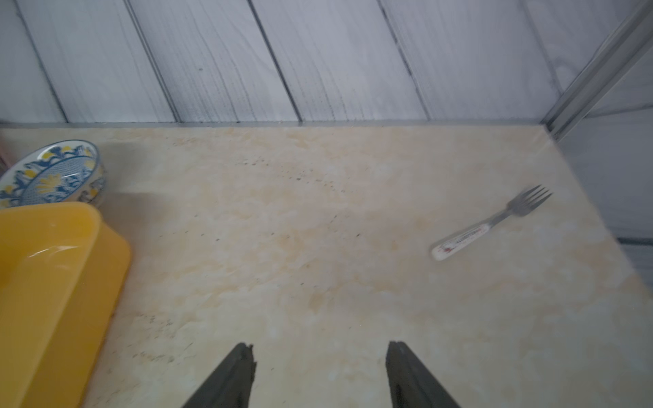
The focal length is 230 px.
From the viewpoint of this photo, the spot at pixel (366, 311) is 0.25 m away.
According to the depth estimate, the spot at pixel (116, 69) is 0.38 m from the camera.
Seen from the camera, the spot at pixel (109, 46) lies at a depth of 0.36 m.
